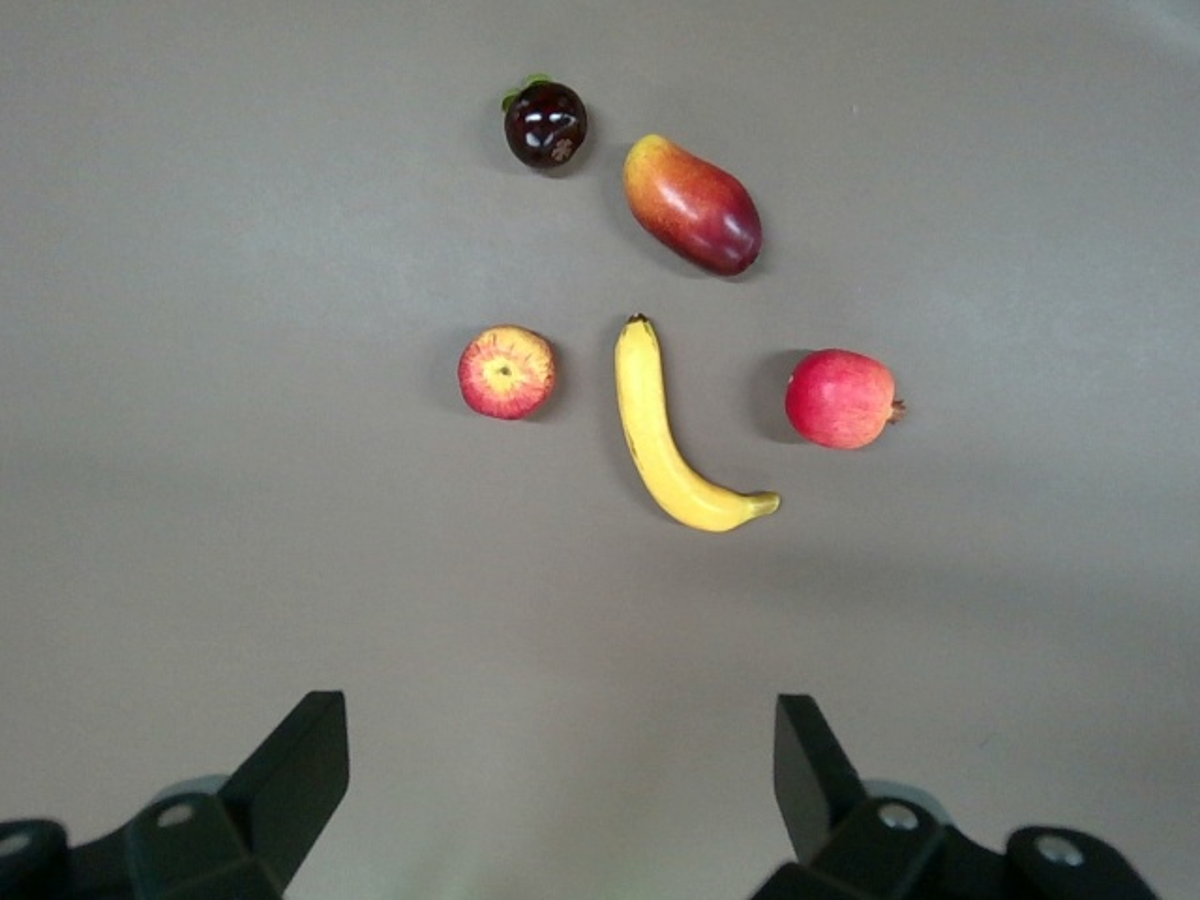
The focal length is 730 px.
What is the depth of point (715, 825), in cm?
65.7
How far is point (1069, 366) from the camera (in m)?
0.577
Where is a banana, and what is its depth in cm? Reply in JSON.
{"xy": [689, 497], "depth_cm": 56.9}
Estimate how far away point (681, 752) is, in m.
0.646
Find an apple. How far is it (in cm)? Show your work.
Pixel: (507, 366)
Edge pixels: (458, 372), (554, 372)
Size in the image = 554 − 458 = 96 px
True size ≈ 7.0 cm
Distance = focal length × true size ÷ size in the image = 730 × 7.0 ÷ 96 = 53.2 cm
